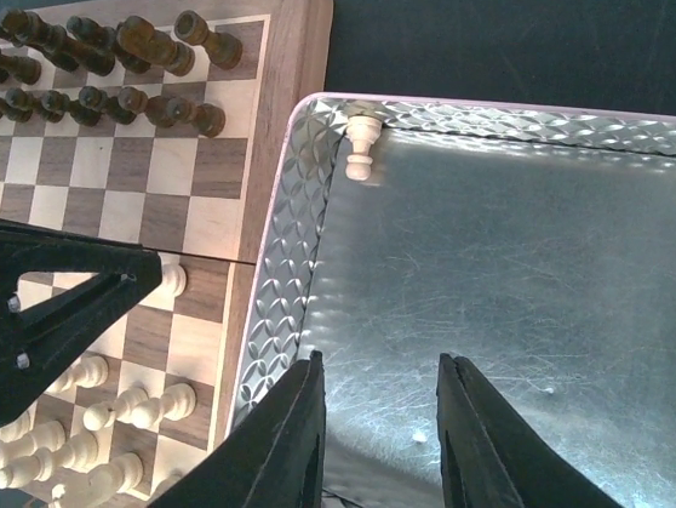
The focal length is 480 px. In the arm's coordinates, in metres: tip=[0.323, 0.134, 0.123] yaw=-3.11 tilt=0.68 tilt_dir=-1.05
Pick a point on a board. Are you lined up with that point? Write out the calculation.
Board: pixel (182, 193)
Going straight down, the gripper lands at: (474, 332)
Gap right in the picture ≈ -0.139 m
Gap up in the picture ≈ 0.065 m
Picture right, in the arm's axes = (cos(yaw), sin(yaw)) = (cos(-3.11), sin(-3.11)) = (-1.000, -0.032)
Picture up, in the arm's axes = (-sin(yaw), cos(yaw)) = (0.032, -1.000)
Move = gap right × picture right + gap up × picture up = -0.139 × (-1.000, -0.032) + 0.065 × (0.032, -1.000) = (0.141, -0.061) m
Target = tip + move = (0.323, 0.134) + (0.141, -0.061) = (0.464, 0.073) m
Length of the move = √(0.141² + (-0.061)²) = 0.154 m
Lined up (within 0.02 m)? 0.154 ≥ 0.02, so no
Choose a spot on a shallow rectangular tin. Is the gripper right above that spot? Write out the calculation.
Shallow rectangular tin: pixel (561, 247)
Going straight down, the gripper lands at: (474, 332)
Gap right in the picture ≈ 0.036 m
Gap up in the picture ≈ 0.034 m
Picture right, in the arm's axes = (cos(yaw), sin(yaw)) = (cos(-3.11), sin(-3.11)) = (-1.000, -0.032)
Picture up, in the arm's axes = (-sin(yaw), cos(yaw)) = (0.032, -1.000)
Move = gap right × picture right + gap up × picture up = 0.036 × (-1.000, -0.032) + 0.034 × (0.032, -1.000) = (-0.035, -0.035) m
Target = tip + move = (0.323, 0.134) + (-0.035, -0.035) = (0.288, 0.099) m
Length of the move = √((-0.035)² + (-0.035)²) = 0.049 m
Lined up (within 0.02 m)? 0.049 ≥ 0.02, so no
